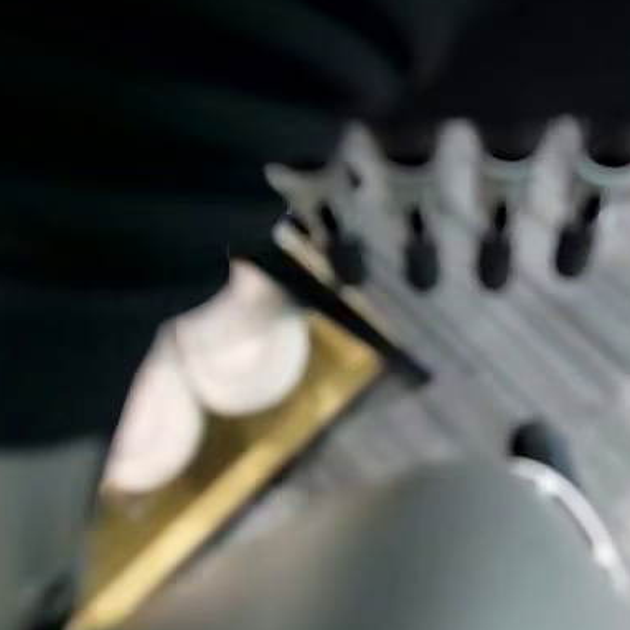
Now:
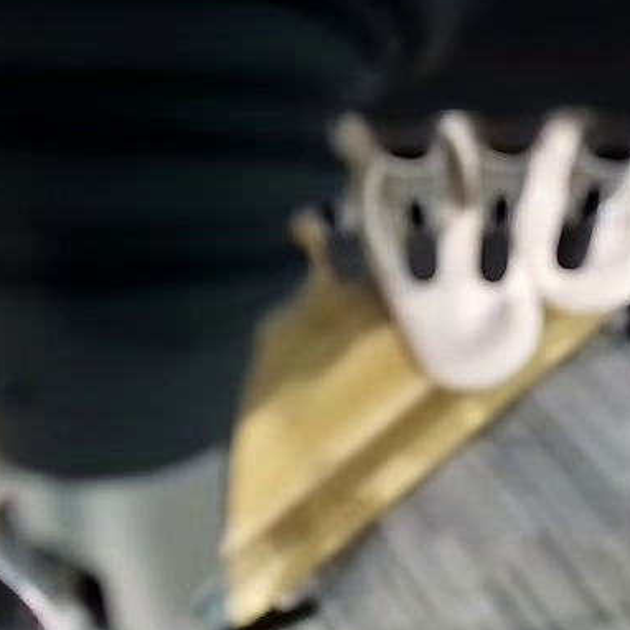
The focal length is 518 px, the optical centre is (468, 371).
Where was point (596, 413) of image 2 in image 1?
[384, 459]
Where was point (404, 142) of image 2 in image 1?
on the gripper
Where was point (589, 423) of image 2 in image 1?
[378, 469]
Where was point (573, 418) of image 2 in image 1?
[364, 466]
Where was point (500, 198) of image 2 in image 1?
on the gripper
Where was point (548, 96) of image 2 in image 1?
on the gripper
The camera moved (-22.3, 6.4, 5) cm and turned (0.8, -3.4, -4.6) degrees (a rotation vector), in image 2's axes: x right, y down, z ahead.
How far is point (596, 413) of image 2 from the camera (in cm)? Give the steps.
Match in image 1: (384, 459)
Lens distortion: small
Without the rotation = (384, 459) rotated by (-0.8, 3.4, 4.6) degrees = (408, 460)
Parallax in x = 408 - 596 = -188 px
Pixels from centre = 408 - 468 = -60 px
Depth = (focal length * move right - pixels from centre * move ahead) / parallax = (518 * (-22.3) - (-60) * 5) / (-188) = (-11551.4 - (-300)) / (-188) = -11251.4 / (-188) = 59.8 cm
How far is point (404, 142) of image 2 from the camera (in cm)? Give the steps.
Match in image 1: it moves with the camera, so can't triangulate
Depth ≈ 11.0 cm
